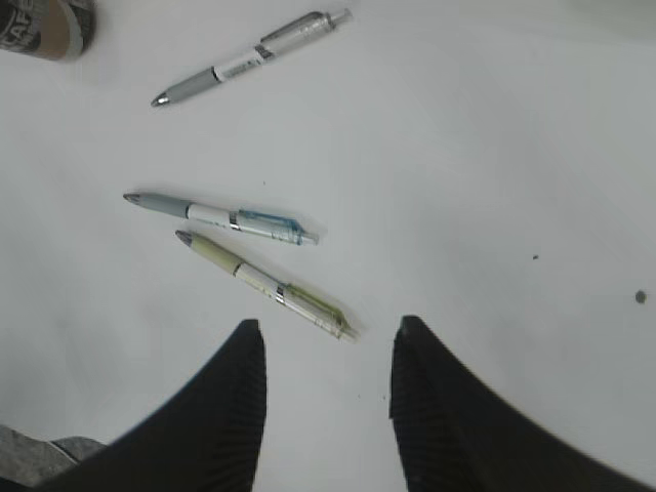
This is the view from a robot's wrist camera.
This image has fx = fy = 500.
Do you think the point at (x=564, y=47) or the point at (x=64, y=243) is closer to the camera?
Answer: point at (x=564, y=47)
Do you think the point at (x=7, y=138) or the point at (x=455, y=296) is closer to the camera?
Answer: point at (x=455, y=296)
Do you think the point at (x=403, y=287) or the point at (x=15, y=230) is closer to the camera?
Answer: point at (x=403, y=287)
I'd like the distance from the camera to the point at (x=559, y=399). Give it in centimetres. Just the number.
Answer: 30.3
how far is it the point at (x=455, y=296) to the point at (x=15, y=230)
Give it in centimetres. Just the number.
Answer: 35.1
distance from the point at (x=403, y=287) to the point at (x=559, y=399)? Give it in centimetres. Just the number.
Answer: 11.2
